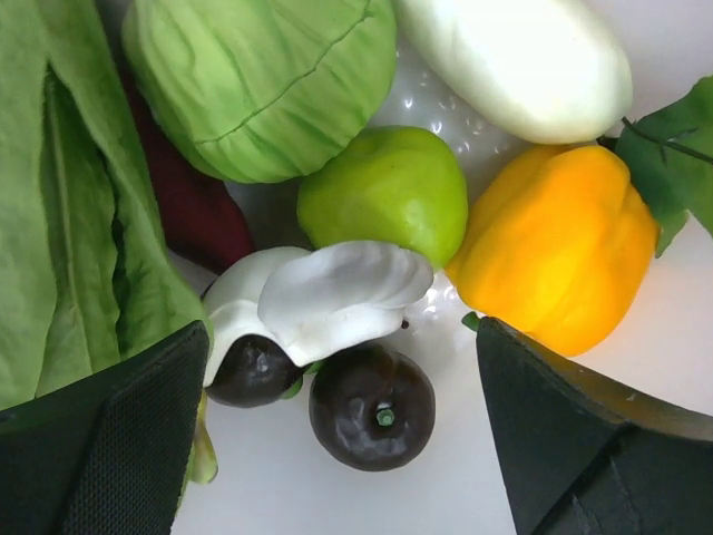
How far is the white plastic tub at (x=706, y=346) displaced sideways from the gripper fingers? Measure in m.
right: 0.124 metres
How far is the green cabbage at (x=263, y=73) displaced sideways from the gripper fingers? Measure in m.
left: 0.025 metres
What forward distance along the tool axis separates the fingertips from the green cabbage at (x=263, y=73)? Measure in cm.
roughly 5.5 centimetres
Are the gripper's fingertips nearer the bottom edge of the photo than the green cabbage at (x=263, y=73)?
yes
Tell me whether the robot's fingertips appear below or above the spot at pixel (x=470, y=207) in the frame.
below
